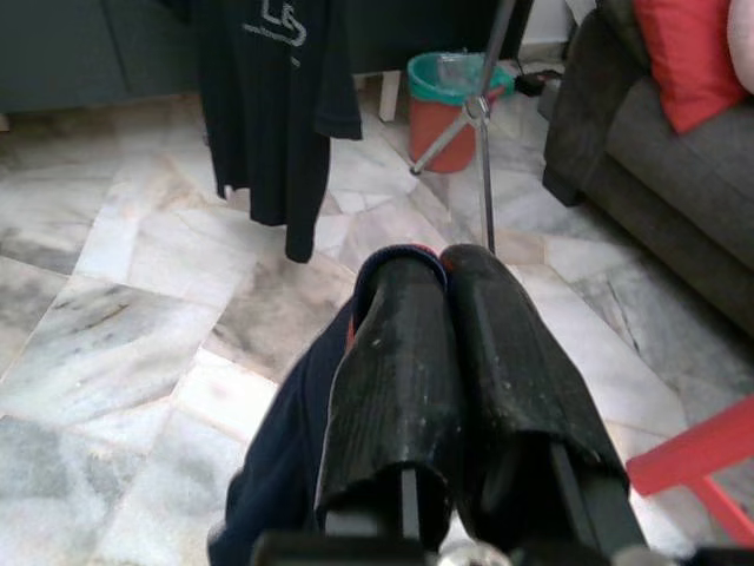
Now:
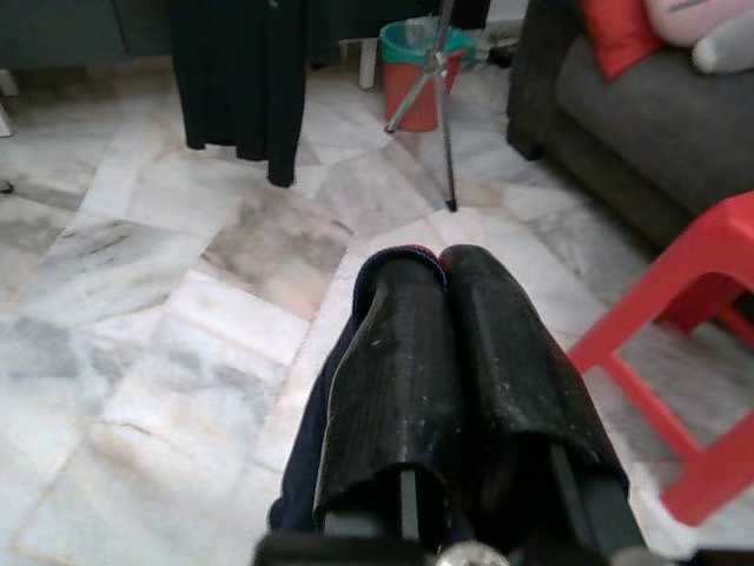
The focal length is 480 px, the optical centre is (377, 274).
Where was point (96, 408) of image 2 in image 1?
[89, 541]
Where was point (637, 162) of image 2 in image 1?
[711, 228]
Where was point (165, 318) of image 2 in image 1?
[172, 414]
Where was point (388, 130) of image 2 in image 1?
[414, 171]
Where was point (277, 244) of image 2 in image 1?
[297, 315]
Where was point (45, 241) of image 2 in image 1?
[33, 313]
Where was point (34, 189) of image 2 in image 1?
[23, 246]
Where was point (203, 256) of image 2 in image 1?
[214, 331]
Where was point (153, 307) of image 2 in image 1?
[158, 399]
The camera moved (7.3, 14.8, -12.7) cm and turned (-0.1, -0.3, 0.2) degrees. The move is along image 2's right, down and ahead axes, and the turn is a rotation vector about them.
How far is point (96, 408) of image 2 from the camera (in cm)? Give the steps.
Same point in image 1: (89, 541)
Lens distortion: small
With the camera's turn undone = (89, 541) rotated by (0.1, 0.3, -0.2) degrees = (94, 540)
Parallax in y = 540 − 408 = 132 px
Pixels from centre = 540 − 274 = 266 px
Depth = (focal length × move down − pixels from centre × move ahead) ÷ parallax = (480 × 14.8 − 266 × (-12.7)) ÷ 132 = (7104 − (-3378.2)) ÷ 132 = 10482.2 ÷ 132 = 79.4 cm
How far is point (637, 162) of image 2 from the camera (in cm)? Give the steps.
Same point in image 1: (711, 228)
Lens distortion: small
With the camera's turn undone = (711, 228) rotated by (0.1, 0.3, -0.2) degrees = (715, 226)
Parallax in x = 715 − 637 = 78 px
Pixels from centre = 715 − 377 = 338 px
Depth = (focal length × move right − pixels from centre × move ahead) ÷ parallax = (480 × 7.3 − 338 × (-12.7)) ÷ 78 = (3504 − (-4292.6)) ÷ 78 = 7796.6 ÷ 78 = 100.0 cm
